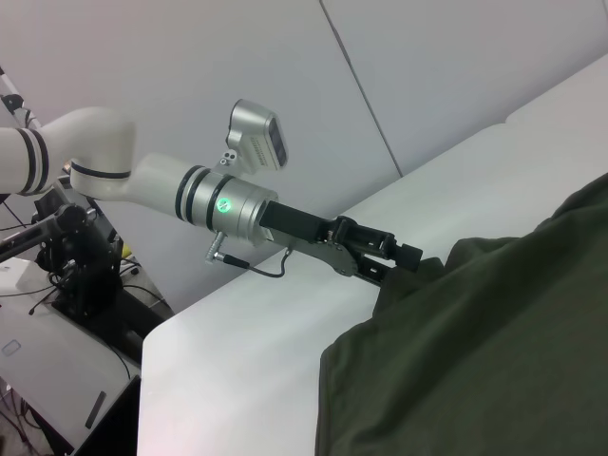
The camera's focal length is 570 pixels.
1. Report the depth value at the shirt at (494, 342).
430 mm.
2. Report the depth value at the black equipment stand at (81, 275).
1609 mm.
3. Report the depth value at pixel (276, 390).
524 mm.
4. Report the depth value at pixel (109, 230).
1672 mm.
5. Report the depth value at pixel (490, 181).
678 mm.
